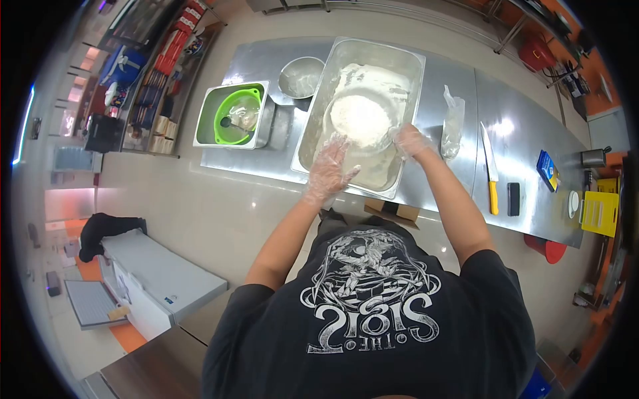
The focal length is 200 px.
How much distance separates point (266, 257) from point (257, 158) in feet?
1.605

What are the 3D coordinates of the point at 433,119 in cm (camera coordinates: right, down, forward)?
(42.4, -32.4, 66.2)

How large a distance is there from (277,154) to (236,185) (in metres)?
1.237

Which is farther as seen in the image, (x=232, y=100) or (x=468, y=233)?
(x=232, y=100)

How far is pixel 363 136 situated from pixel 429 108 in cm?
35.5

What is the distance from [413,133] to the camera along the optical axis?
44.7 cm

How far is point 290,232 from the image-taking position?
1.608ft

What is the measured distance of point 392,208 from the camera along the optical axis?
95.3 cm

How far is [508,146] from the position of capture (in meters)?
0.583

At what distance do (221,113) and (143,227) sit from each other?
264.2cm

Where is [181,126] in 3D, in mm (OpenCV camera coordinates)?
(-1785, -947, 1947)

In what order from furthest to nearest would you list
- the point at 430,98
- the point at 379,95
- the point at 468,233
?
the point at 430,98 → the point at 379,95 → the point at 468,233

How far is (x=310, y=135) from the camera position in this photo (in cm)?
64.8

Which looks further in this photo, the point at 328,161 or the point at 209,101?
the point at 209,101

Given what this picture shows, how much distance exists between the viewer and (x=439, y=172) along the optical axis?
402 millimetres

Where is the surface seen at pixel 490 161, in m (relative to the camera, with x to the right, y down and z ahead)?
(0.675, -0.166, 0.615)

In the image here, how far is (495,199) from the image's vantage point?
1.985ft

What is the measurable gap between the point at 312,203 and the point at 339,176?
10.1 cm

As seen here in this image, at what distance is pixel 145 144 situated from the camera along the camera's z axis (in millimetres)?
1717

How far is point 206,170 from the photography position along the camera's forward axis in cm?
203.4

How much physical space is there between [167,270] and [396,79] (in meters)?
2.514

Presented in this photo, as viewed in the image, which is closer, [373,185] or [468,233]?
[468,233]

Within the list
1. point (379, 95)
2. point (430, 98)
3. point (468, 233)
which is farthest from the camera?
point (430, 98)
